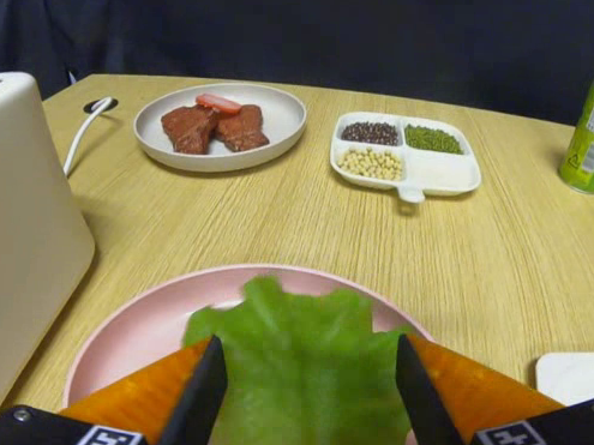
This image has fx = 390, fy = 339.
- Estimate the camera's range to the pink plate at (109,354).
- Roughly 20 centimeters
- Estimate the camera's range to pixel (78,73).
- Roughly 86 centimeters
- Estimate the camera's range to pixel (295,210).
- Roughly 36 centimeters
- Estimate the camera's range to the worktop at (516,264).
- Roughly 30 centimeters
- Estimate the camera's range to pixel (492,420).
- Roughly 8 centimeters
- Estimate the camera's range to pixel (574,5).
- Roughly 45 centimeters
